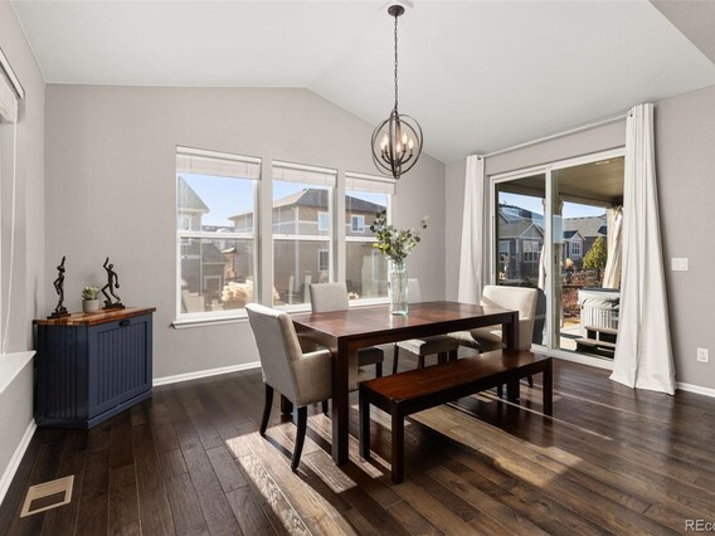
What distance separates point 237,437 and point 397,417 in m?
1.20

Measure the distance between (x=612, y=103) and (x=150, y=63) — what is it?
4.12m

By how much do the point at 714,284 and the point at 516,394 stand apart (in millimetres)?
1935

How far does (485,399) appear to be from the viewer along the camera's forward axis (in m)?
3.24

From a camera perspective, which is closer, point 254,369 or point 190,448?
point 190,448

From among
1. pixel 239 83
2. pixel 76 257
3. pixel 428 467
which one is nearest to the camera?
pixel 428 467

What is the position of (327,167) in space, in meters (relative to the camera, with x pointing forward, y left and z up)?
(4.71, 0.35, 1.21)

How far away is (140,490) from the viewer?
2034mm

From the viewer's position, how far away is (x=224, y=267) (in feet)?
13.8

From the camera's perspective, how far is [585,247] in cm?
427

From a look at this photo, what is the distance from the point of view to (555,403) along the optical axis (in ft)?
10.3

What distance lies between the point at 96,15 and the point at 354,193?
3.06 meters

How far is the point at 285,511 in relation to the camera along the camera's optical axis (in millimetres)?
1854

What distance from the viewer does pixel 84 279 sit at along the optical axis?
336 cm

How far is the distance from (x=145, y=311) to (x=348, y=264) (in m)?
2.41

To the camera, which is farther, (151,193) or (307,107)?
(307,107)

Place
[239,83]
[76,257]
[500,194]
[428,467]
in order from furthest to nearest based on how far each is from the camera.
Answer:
[500,194]
[239,83]
[76,257]
[428,467]

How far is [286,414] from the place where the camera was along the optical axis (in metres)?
2.97

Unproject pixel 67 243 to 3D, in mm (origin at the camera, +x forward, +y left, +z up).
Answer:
(3287, 2411, 204)

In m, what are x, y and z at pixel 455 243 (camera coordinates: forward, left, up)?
(5.62, -1.41, 0.35)

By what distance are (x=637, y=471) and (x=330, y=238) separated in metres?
3.64

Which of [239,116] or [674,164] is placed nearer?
[674,164]

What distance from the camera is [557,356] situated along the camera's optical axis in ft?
14.9
